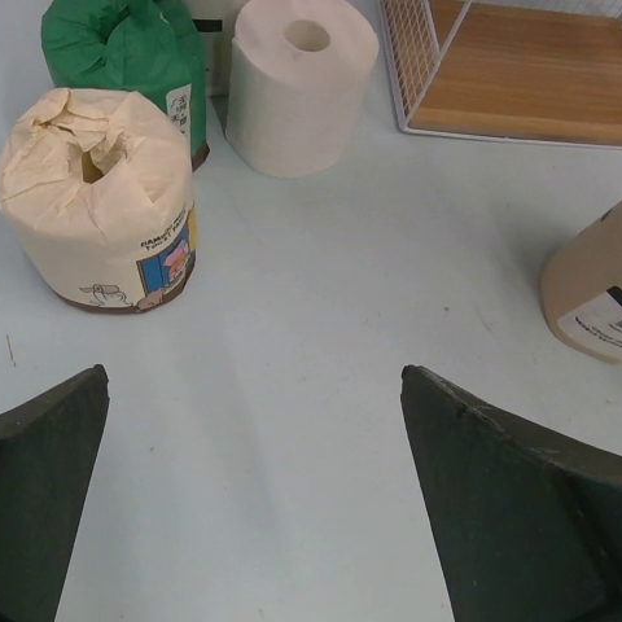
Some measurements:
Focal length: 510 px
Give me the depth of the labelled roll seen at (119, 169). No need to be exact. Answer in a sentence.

It's 11 inches away.

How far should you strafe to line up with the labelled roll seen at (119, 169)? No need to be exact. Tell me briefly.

Looks like 3 inches to the left.

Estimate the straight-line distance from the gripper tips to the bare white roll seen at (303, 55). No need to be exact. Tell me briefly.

Close to 12 inches.

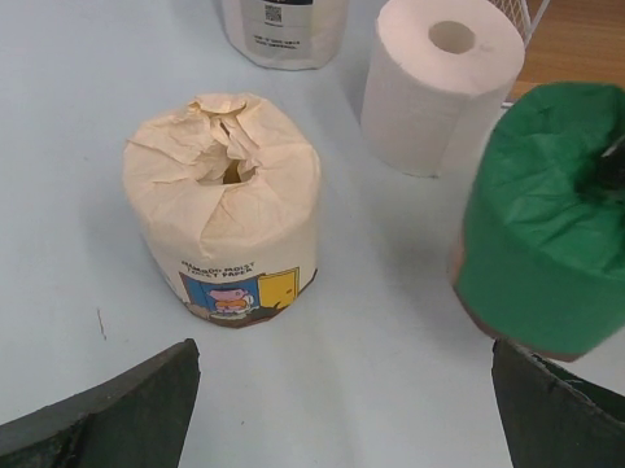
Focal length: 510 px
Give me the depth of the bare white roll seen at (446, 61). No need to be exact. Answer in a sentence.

It's 14 inches away.

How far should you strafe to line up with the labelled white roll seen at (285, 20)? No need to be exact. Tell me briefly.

Looks like 2 inches to the left.

